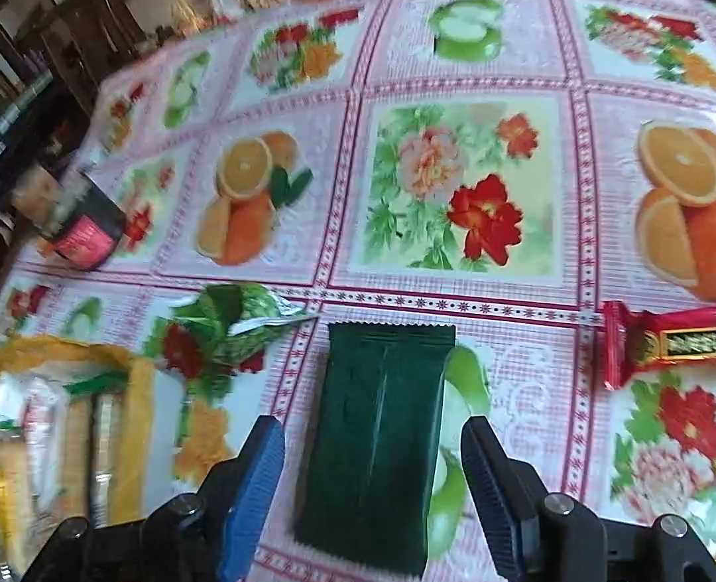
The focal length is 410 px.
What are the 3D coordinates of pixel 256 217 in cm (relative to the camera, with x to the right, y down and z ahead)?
(-5.5, -4.0, 21.4)

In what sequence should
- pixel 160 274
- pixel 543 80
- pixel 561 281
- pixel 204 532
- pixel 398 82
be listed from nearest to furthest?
pixel 204 532 < pixel 561 281 < pixel 543 80 < pixel 398 82 < pixel 160 274

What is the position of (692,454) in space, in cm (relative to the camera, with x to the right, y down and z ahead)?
(12.1, 5.7, 10.2)

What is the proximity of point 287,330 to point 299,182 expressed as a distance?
81 mm

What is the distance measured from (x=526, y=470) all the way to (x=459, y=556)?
0.185 ft

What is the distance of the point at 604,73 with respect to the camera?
0.157 meters

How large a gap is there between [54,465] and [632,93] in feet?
1.226

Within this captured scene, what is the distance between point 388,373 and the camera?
0.471ft

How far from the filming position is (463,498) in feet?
0.404

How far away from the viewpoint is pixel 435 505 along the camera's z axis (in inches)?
4.90

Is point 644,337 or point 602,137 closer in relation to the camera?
point 644,337

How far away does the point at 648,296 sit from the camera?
13.0 cm

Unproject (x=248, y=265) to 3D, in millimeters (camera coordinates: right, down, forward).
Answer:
(-56, -14, 205)

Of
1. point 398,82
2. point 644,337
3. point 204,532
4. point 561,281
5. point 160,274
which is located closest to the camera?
point 204,532

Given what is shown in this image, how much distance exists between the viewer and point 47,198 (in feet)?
0.649

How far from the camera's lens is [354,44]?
0.727 feet

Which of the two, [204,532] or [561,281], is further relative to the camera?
[561,281]

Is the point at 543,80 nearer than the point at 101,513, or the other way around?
the point at 101,513

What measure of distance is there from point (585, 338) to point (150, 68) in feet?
1.465

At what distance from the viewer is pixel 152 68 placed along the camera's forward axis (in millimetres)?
339

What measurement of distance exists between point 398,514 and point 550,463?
55 millimetres

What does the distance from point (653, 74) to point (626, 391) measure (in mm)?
161

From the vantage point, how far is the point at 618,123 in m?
0.147
